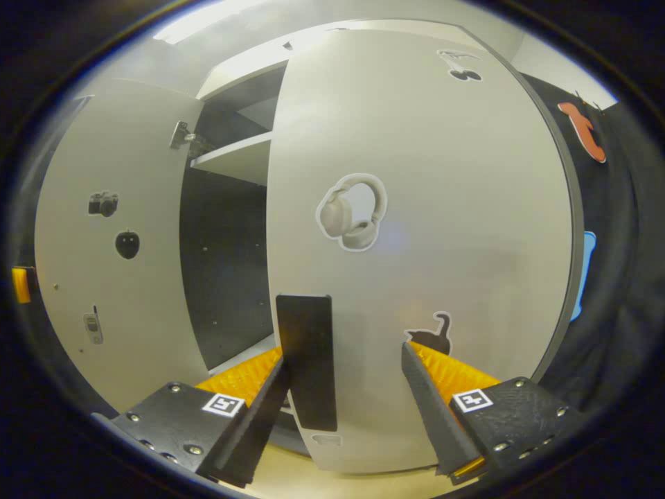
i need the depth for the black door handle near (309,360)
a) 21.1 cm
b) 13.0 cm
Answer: b
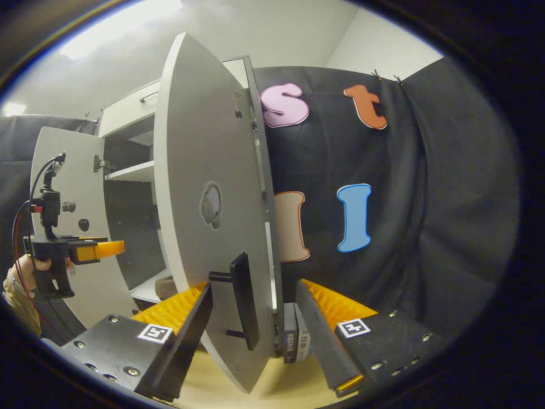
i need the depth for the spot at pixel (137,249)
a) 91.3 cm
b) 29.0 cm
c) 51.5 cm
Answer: c
